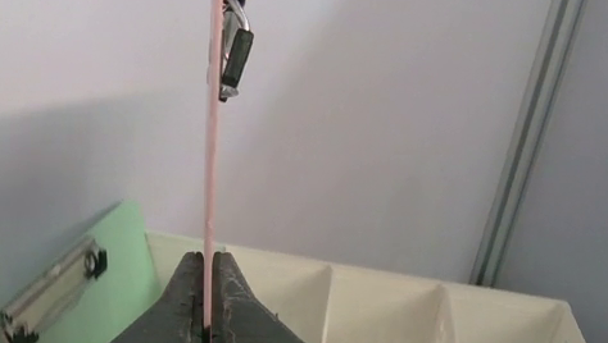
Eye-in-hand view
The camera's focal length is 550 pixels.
Query: 30 cm: is the spot at (302,81) farther than that from the camera?
Result: Yes.
Query: I want the one farther from the camera, the spot at (132,339) or the spot at (0,265).
Result: spot at (0,265)
Query: 29 cm — is the spot at (464,99) closer than that to the camera?
Result: No.
Query: distance from camera to the spot at (182,298), in cm? Leave out the unit.
Result: 10.2
Query: Check whether the distance from the camera to the spot at (130,105) exceeds 20 cm.
Result: Yes.
Query: Work out how far the spot at (0,265) is from the spot at (302,81). In cm, please. Leave out the unit.
Result: 29.2
